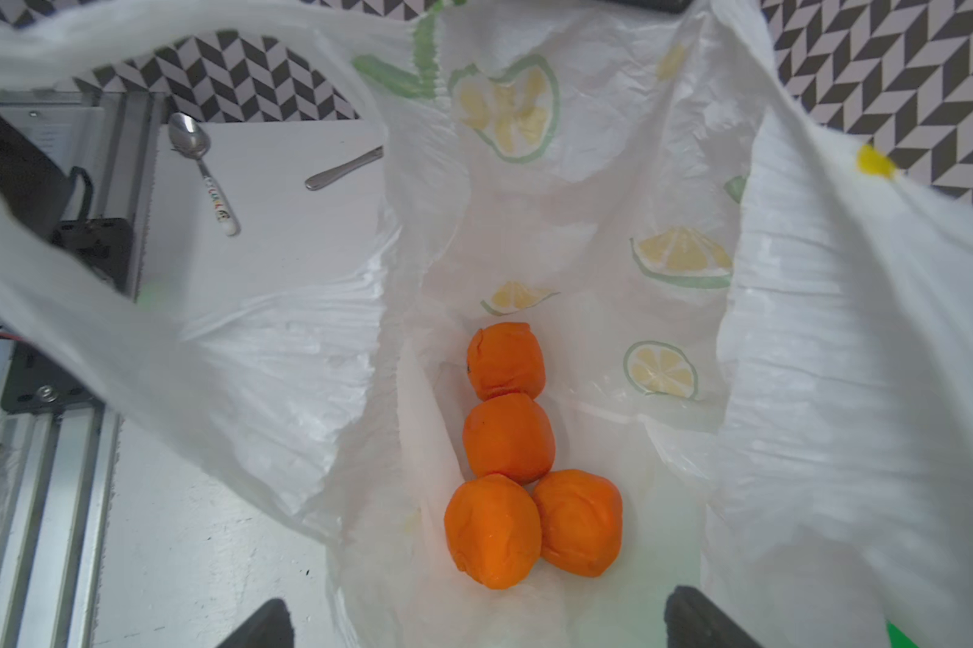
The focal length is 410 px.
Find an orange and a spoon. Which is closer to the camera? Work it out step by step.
Orange: at (490, 519), depth ≈ 27.6 cm
Spoon: at (189, 138), depth ≈ 48.9 cm
Comparison: 27.6 < 48.9
Closer to the camera: orange
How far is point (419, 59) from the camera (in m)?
0.146
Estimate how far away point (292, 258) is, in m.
0.447
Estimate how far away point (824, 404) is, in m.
0.099
